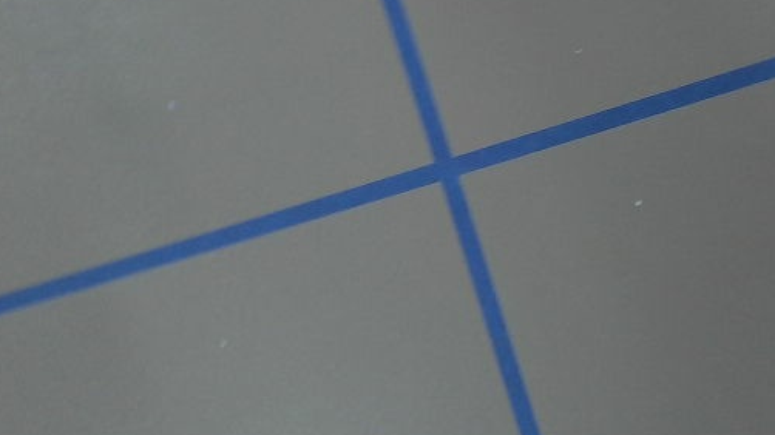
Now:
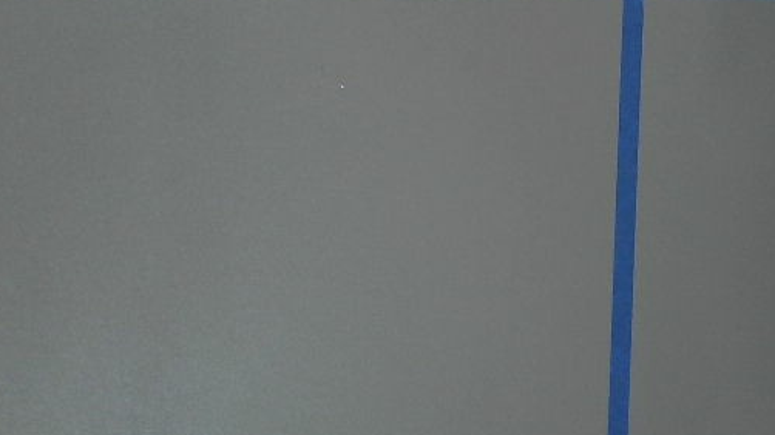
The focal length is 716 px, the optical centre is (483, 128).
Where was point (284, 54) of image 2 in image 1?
[165, 333]
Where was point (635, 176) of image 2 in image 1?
[507, 339]
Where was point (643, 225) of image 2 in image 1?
[530, 382]
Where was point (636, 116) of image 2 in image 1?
[489, 284]
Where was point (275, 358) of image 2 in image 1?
out of view
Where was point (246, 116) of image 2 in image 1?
[149, 399]
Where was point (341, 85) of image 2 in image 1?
[222, 344]
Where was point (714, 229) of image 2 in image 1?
[595, 364]
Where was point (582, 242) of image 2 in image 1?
[481, 416]
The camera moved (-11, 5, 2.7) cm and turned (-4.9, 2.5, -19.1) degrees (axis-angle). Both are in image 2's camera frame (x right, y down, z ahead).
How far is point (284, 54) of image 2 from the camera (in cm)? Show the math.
Same point in image 1: (165, 333)
Lens distortion: small
Corrected for the turn = (165, 333) rotated by (4.9, -2.5, 19.1) degrees = (92, 153)
Parallax in x = 92 - 284 = -192 px
Pixels from centre = 92 - 483 = -391 px
Depth = (focal length · move right - pixels from centre · move ahead) / parallax = (716 · (-11) - (-391) · 2.7) / (-192) = (-7876 - (-1055.7)) / (-192) = -6820.3 / (-192) = 35.5 cm
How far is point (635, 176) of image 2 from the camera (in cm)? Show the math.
Same point in image 1: (507, 339)
Lens distortion: small
Corrected for the turn = (507, 339) rotated by (4.9, -2.5, 19.1) degrees = (417, 266)
Parallax in x = 417 - 635 = -218 px
Pixels from centre = 417 - 483 = -66 px
Depth = (focal length · move right - pixels from centre · move ahead) / parallax = (716 · (-11) - (-66) · 2.7) / (-218) = (-7876 - (-178.2)) / (-218) = -7697.8 / (-218) = 35.3 cm
